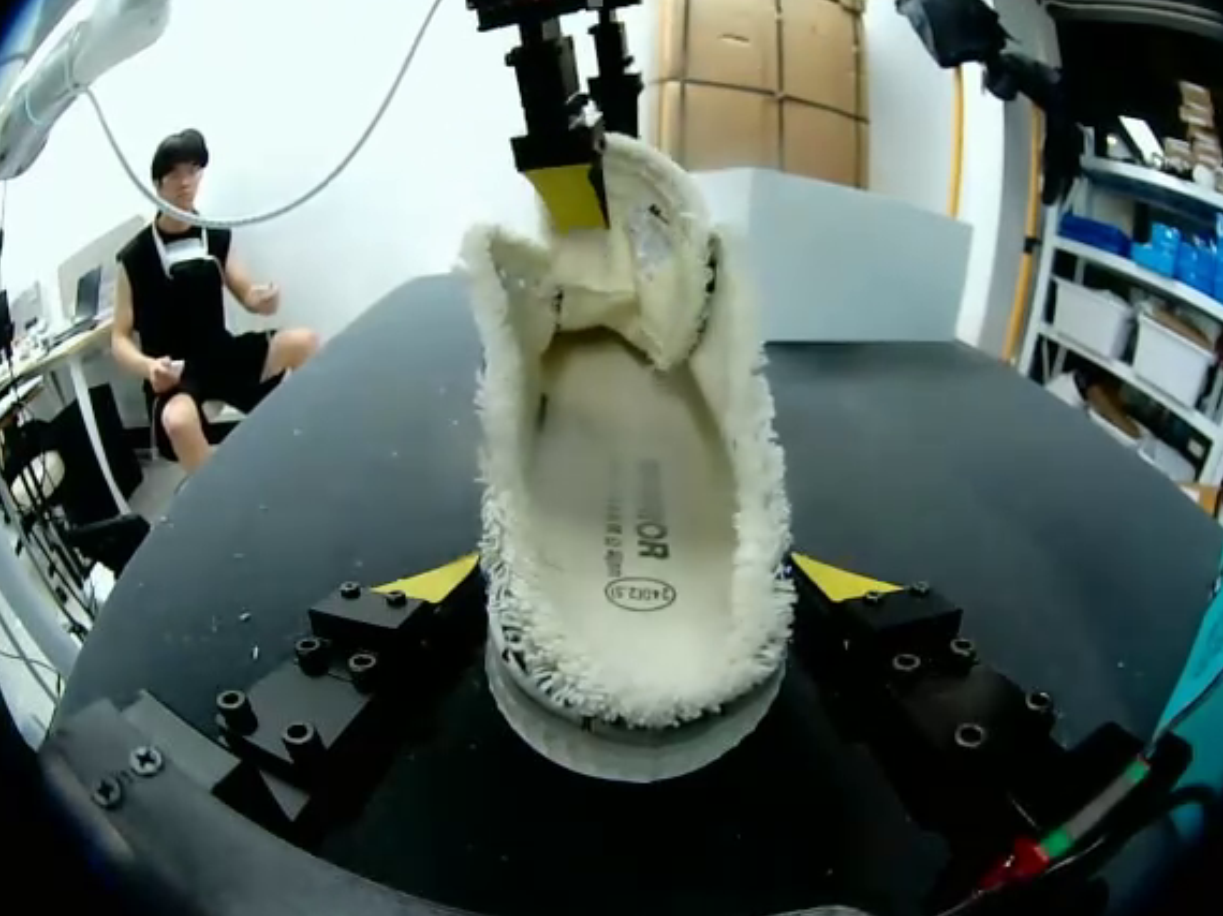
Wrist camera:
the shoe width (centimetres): 6.8
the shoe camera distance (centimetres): 12.1
